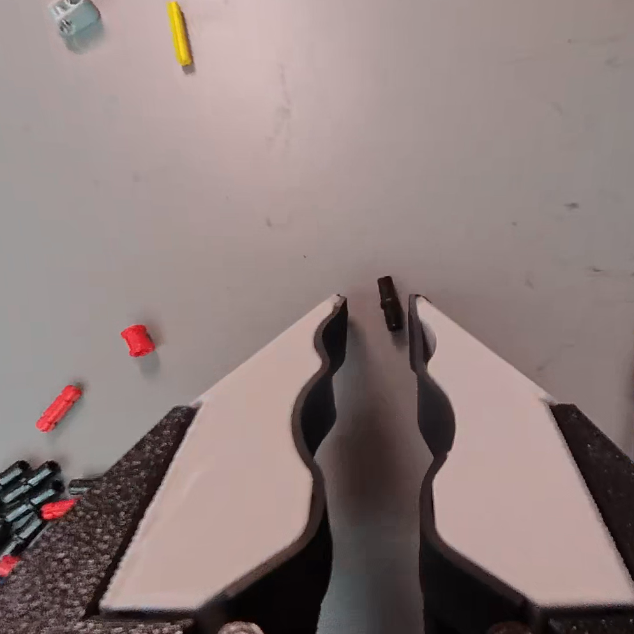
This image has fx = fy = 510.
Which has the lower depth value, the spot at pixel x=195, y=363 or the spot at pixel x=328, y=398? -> spot at pixel x=328, y=398
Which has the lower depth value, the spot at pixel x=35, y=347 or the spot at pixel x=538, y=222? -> spot at pixel x=538, y=222
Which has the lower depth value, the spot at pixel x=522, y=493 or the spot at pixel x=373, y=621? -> spot at pixel x=522, y=493
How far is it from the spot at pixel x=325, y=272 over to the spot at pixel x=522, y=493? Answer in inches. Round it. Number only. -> 4
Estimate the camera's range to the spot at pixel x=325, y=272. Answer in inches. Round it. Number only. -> 6
